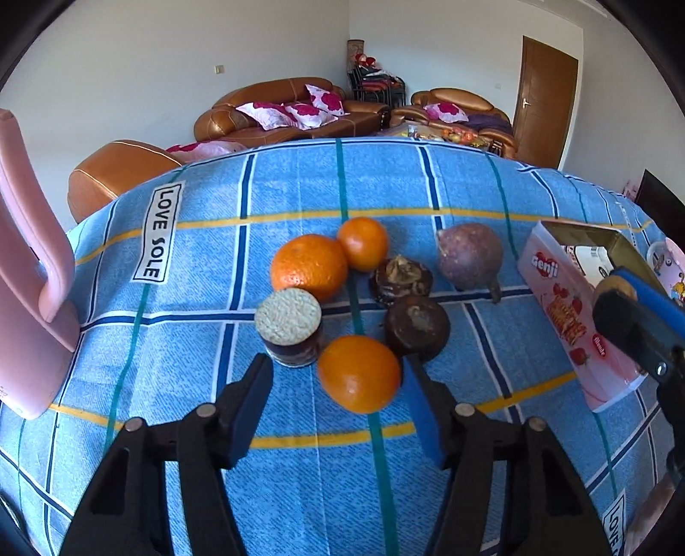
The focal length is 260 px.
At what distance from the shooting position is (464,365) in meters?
0.134

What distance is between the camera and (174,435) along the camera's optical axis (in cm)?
6.1

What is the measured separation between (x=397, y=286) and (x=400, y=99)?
4052 millimetres

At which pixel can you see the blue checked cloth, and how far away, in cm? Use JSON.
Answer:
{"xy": [300, 491], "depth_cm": 9.2}

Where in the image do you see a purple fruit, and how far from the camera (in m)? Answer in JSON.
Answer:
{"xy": [469, 255], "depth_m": 0.146}

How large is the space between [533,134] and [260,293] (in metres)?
4.449

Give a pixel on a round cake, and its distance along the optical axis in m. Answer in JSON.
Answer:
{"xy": [288, 325], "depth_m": 0.124}

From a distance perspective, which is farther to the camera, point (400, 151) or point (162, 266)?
point (400, 151)

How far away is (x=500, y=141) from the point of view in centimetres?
213.3

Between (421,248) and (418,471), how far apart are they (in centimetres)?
15.6

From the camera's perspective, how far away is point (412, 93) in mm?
2942

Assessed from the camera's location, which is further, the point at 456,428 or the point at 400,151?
the point at 400,151

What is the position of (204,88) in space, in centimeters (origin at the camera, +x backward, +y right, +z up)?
(-155.4, -114.1, 179.1)

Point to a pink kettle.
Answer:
(29, 273)

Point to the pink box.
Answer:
(570,307)

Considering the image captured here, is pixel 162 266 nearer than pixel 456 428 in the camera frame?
No

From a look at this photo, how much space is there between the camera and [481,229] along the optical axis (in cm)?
14.8

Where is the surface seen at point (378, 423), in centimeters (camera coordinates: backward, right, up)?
(-11.6, 2.1, -6.4)

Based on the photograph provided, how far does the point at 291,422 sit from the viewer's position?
0.384 feet

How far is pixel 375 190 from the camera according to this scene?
20.2cm

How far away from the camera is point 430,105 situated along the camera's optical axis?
8.218ft

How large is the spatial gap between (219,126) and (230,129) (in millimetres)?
100
